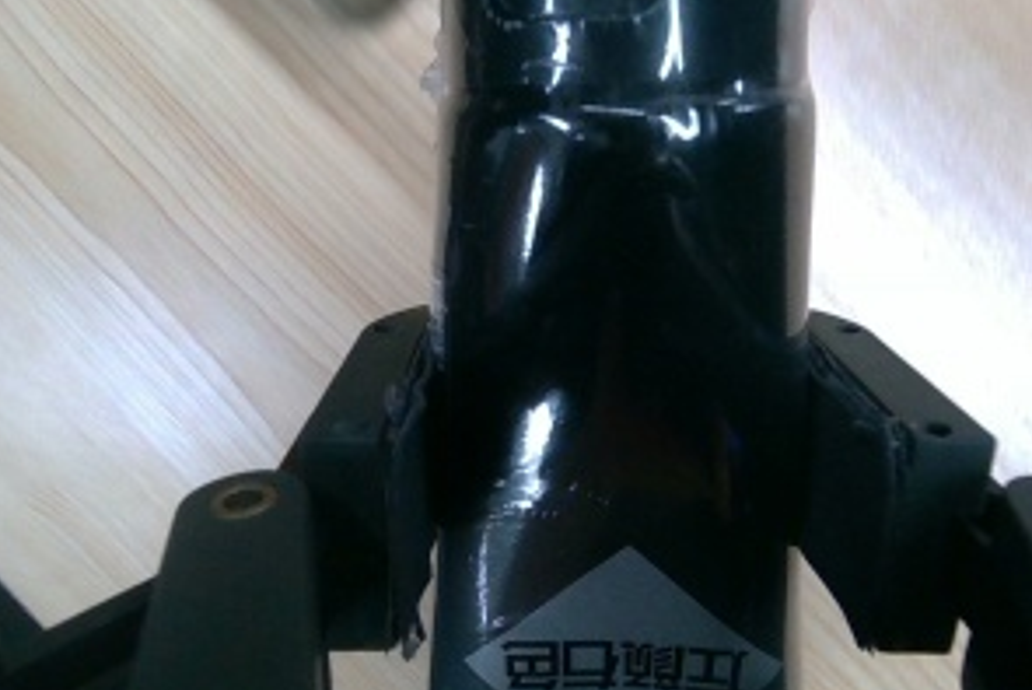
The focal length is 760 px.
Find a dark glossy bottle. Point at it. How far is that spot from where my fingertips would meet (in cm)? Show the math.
Where the fingertips would meet: pixel (604, 366), depth ≈ 11.2 cm
Dark glossy bottle: pixel (620, 306), depth ≈ 6.7 cm
Forward = object depth − fingertip depth = 6.7 − 11.2 = -4.5 cm
Right of the fingertips ≈ -0.2 cm
Down from the fingertips ≈ -0.8 cm
Total distance = √(forward² + right² + down²) = √((-4.5)² + (-0.2)² + (-0.8)²) = 4.6 cm
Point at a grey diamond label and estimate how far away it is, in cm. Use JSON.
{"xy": [620, 663], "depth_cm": 7.5}
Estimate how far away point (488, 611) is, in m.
0.076
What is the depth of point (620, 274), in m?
0.067
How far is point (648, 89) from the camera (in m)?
0.063
